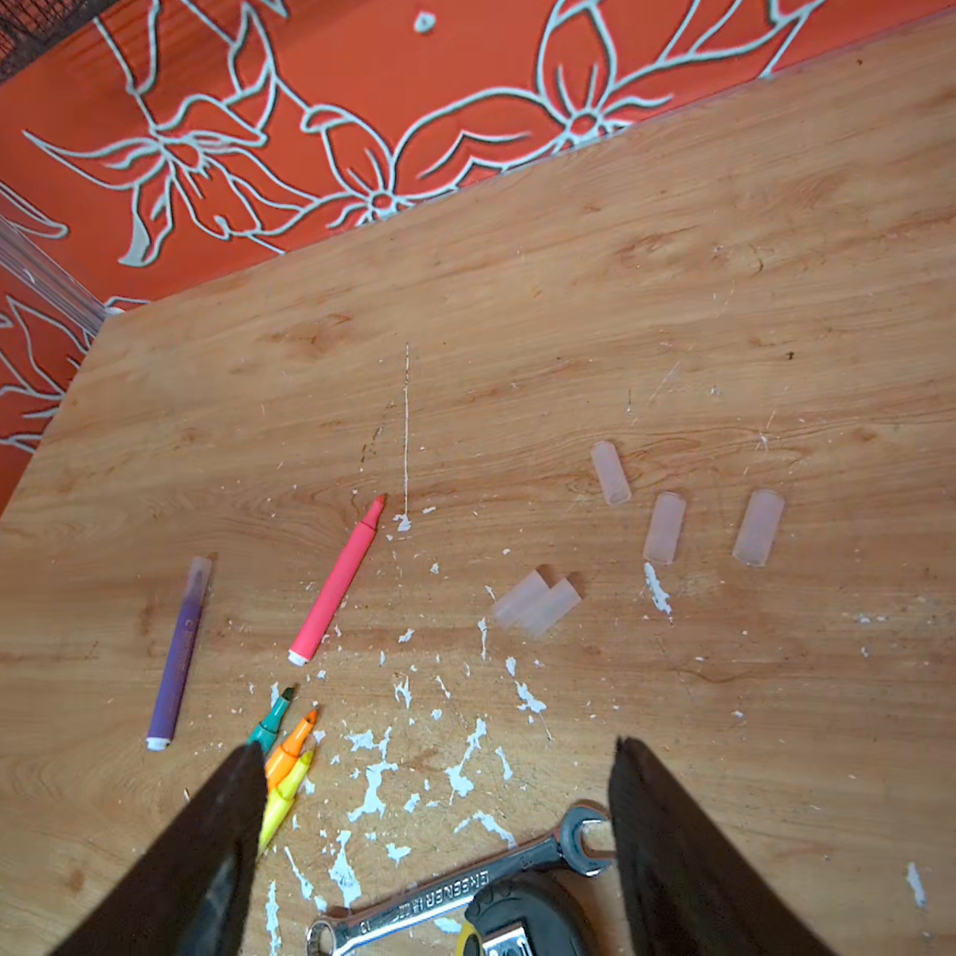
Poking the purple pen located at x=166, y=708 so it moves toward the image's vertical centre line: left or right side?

Left

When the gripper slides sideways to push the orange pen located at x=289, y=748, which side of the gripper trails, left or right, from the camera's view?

Right

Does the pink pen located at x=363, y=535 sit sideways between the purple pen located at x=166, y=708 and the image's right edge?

Yes

